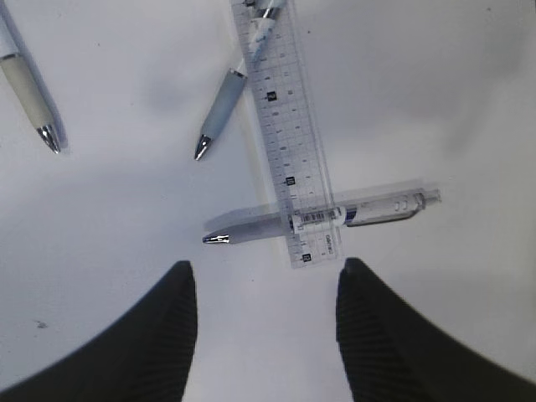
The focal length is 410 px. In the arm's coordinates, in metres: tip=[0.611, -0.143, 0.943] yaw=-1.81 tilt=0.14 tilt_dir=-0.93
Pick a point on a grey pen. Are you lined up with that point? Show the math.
Grey pen: at (250, 228)
Where the gripper would land: (241, 157)
Offset right in the image ≈ 0.004 m
Offset up in the image ≈ -0.041 m
Image right, in the arm's axes = (cos(yaw), sin(yaw)) = (cos(-1.81), sin(-1.81)) = (-0.237, -0.972)
Image up, in the arm's axes = (-sin(yaw), cos(yaw)) = (0.972, -0.237)
Move = offset right × image right + offset up × image up = 0.004 × (-0.237, -0.972) + (-0.041) × (0.972, -0.237) = (-0.041, 0.006) m
Target = tip + move = (0.611, -0.143) + (-0.041, 0.006) = (0.570, -0.137) m
Distance to move = √((-0.041)² + 0.006²) = 0.041 m
Lined up (within 0.02 m)? 0.041 ≥ 0.02, so no
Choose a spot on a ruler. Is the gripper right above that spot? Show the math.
Ruler: at (289, 142)
Where the gripper would land: (241, 157)
Offset right in the image ≈ 0.027 m
Offset up in the image ≈ 0.011 m
Image right, in the arm's axes = (cos(yaw), sin(yaw)) = (cos(-1.81), sin(-1.81)) = (-0.237, -0.972)
Image up, in the arm's axes = (-sin(yaw), cos(yaw)) = (0.972, -0.237)
Move = offset right × image right + offset up × image up = 0.027 × (-0.237, -0.972) + 0.011 × (0.972, -0.237) = (0.004, -0.029) m
Target = tip + move = (0.611, -0.143) + (0.004, -0.029) = (0.615, -0.172) m
Distance to move = √(0.004² + (-0.029)²) = 0.029 m
Lined up (within 0.02 m)? 0.029 ≥ 0.02, so no
